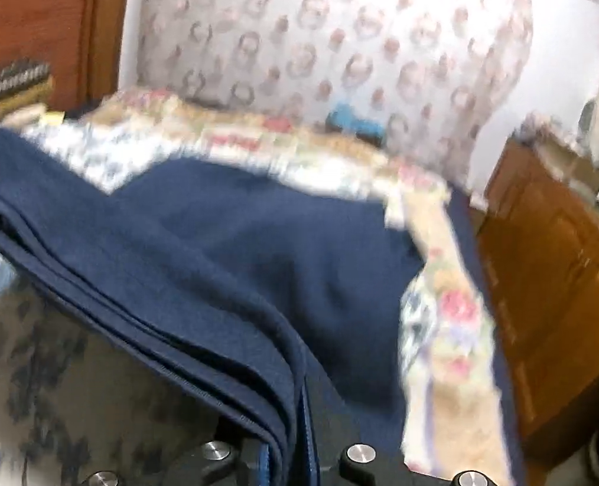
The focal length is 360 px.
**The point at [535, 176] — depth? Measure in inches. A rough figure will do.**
Approximately 57 in.

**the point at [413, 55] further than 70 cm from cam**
yes

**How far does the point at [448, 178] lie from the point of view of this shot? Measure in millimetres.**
2004 mm from the camera.

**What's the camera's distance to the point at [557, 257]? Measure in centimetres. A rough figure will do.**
That's 113 cm.

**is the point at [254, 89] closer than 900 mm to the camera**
no

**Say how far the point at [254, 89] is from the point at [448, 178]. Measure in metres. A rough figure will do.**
Somewhere around 1.23 m.

